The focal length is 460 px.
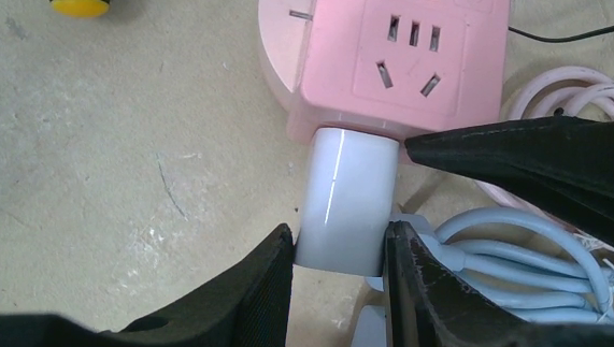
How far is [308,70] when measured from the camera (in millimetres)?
125

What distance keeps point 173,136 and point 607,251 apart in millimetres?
235

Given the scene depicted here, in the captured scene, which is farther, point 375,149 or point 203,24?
point 203,24

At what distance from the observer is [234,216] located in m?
0.236

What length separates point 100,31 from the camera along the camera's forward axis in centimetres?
22.2

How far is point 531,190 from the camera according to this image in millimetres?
121

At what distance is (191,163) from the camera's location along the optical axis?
0.232 m

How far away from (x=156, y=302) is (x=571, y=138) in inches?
8.25

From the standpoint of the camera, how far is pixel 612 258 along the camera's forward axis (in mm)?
235

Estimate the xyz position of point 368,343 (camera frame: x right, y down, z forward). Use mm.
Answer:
(30, 83, 227)

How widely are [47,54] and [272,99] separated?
10.2 cm

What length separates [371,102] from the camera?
0.126m

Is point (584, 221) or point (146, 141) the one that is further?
point (146, 141)

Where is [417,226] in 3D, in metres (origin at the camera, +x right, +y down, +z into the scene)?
(0.052, 0.024, 0.210)

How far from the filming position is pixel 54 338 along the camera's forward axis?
0.039 metres

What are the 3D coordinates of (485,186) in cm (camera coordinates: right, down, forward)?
(9.5, 0.7, 23.6)

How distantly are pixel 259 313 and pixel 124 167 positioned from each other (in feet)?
0.521

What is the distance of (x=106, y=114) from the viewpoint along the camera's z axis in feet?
0.746

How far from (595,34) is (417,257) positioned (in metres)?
0.205

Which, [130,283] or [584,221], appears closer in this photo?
[584,221]

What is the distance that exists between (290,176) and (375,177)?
103mm
